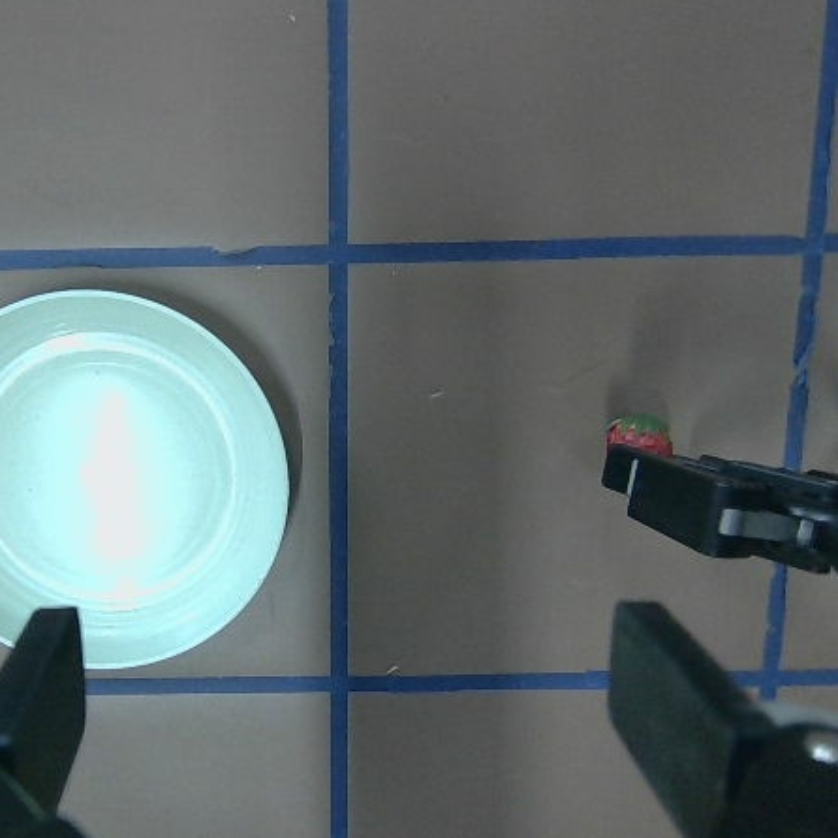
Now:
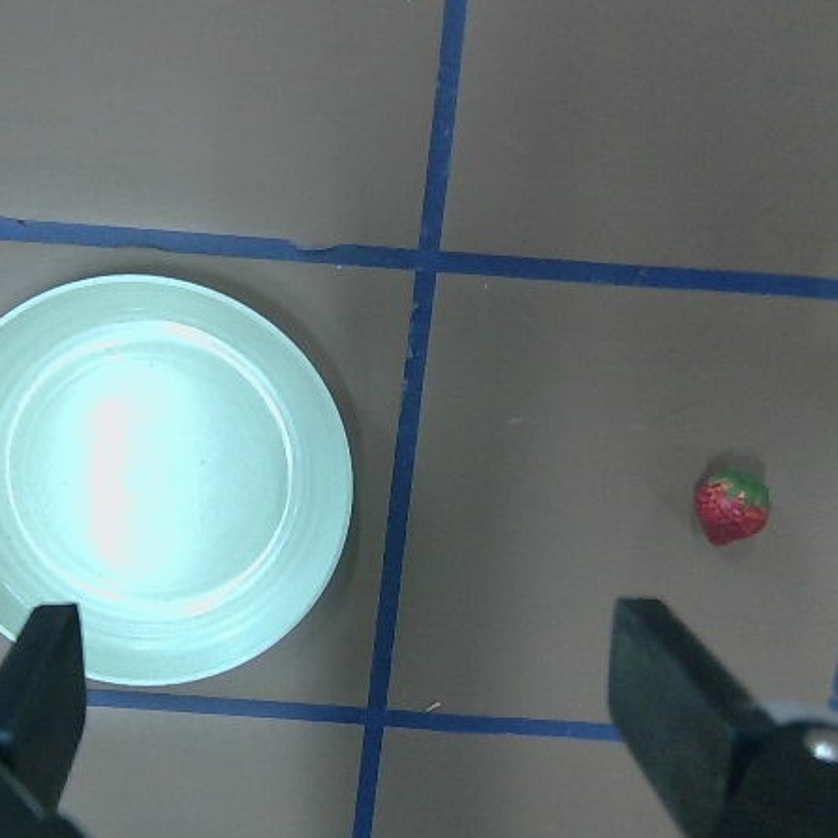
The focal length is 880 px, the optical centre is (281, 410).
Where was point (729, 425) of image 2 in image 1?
[637, 381]
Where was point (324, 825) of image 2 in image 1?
[302, 792]
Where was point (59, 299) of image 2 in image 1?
[5, 319]
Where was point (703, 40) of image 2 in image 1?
[567, 30]
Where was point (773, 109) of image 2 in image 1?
[639, 87]
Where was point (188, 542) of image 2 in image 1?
[147, 532]
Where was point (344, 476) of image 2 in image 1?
[280, 458]
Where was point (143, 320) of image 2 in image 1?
[84, 332]
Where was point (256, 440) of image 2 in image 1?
[199, 433]
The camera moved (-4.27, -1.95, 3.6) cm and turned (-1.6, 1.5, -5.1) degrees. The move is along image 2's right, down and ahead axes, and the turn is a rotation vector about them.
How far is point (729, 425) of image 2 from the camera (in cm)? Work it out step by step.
In image 1: (637, 381)
Lens distortion: small
With the camera's turn undone = (637, 381) rotated by (1.6, -1.5, 5.1) degrees = (613, 387)
Shift in x = 613 - 729 = -116 px
Pixels from centre = 613 - 281 = 332 px
Depth = (focal length * move right - pixels from centre * move ahead) / shift = (880 * (-4.27) - 332 * 3.6) / (-116) = (-3757.6 - 1195.2) / (-116) = -4952.8 / (-116) = 42.7 cm
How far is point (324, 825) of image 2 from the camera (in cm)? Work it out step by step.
In image 1: (302, 792)
Lens distortion: small
With the camera's turn undone = (302, 792) rotated by (1.6, -1.5, 5.1) degrees = (246, 763)
Shift in x = 246 - 324 = -78 px
Pixels from centre = 246 - 281 = -35 px
Depth = (focal length * move right - pixels from centre * move ahead) / shift = (880 * (-4.27) - (-35) * 3.6) / (-78) = (-3757.6 - (-126)) / (-78) = -3631.6 / (-78) = 46.6 cm
